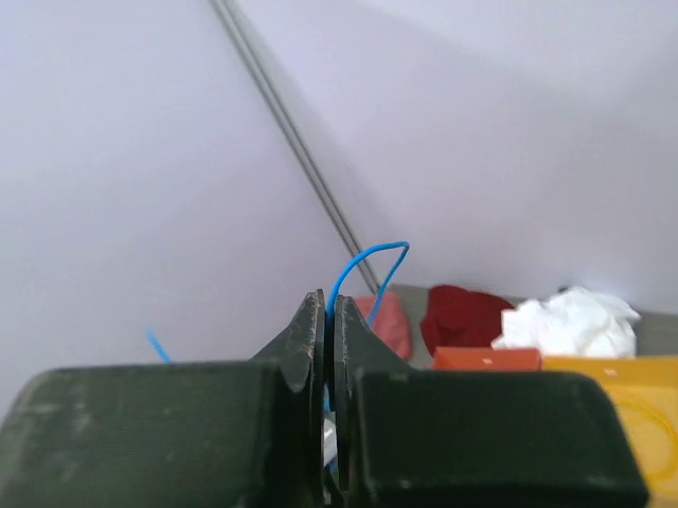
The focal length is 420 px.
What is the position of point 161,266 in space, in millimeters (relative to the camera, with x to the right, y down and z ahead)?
(-350, 25, 809)

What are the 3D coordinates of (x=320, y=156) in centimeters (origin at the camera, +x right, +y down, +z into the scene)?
(-4.8, -23.3, 99.1)

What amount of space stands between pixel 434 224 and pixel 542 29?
1.429ft

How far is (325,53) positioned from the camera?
0.791 m

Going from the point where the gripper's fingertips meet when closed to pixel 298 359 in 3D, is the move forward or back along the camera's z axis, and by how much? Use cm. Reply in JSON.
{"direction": "back", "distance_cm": 6.5}

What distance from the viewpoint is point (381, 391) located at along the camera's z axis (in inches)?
1.30

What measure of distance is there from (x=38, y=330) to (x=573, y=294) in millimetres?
923

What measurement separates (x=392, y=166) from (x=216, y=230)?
39.6 centimetres

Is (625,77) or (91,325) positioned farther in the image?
(91,325)

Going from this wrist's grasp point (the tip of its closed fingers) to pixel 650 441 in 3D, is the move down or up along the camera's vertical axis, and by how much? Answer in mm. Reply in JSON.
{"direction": "down", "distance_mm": 240}

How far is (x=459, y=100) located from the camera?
686 millimetres

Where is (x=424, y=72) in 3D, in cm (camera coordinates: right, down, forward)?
(14.0, -30.4, 69.3)

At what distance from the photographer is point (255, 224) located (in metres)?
0.943

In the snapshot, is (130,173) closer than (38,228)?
No

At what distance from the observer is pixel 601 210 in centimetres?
65.8

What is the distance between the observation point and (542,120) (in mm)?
624

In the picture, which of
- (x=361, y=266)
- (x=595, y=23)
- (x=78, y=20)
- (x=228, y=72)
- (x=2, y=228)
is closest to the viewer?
(x=595, y=23)

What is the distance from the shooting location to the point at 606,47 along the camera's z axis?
0.519m

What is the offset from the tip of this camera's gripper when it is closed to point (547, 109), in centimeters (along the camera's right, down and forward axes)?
(30.9, -23.2, 46.1)

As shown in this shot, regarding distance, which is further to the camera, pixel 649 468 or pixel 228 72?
pixel 228 72

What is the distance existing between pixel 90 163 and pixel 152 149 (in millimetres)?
110

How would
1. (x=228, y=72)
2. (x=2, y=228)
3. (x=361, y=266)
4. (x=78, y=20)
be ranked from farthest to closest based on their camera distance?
(x=361, y=266) > (x=228, y=72) > (x=78, y=20) > (x=2, y=228)

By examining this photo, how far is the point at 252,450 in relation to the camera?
0.111 ft

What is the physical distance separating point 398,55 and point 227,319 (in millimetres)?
627

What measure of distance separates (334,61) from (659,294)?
0.709 m

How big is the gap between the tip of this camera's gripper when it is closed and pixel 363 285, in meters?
1.033

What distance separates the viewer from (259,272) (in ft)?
3.127
